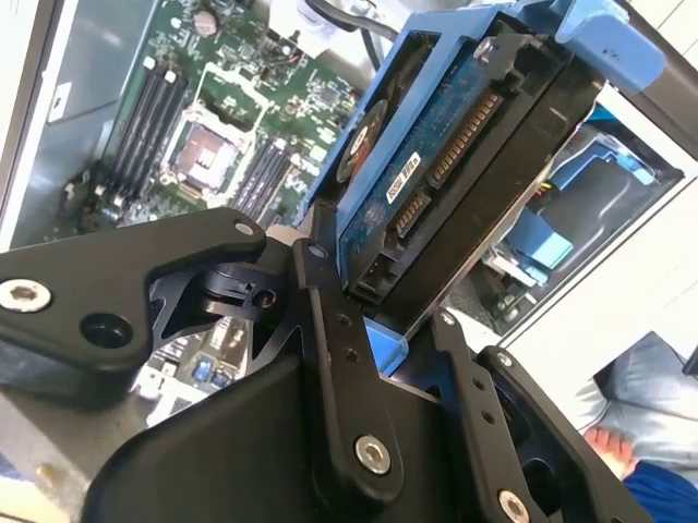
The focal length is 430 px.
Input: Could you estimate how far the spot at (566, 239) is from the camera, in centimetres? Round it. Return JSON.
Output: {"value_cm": 34}
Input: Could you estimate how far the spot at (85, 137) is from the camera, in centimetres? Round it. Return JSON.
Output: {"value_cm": 39}
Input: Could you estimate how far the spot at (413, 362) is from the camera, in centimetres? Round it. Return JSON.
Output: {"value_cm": 11}
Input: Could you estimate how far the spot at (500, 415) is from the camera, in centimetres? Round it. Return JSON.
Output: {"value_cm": 9}
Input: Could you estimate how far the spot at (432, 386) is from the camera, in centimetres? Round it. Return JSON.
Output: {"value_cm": 10}
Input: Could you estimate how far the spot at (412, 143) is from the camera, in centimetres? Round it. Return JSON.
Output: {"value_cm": 12}
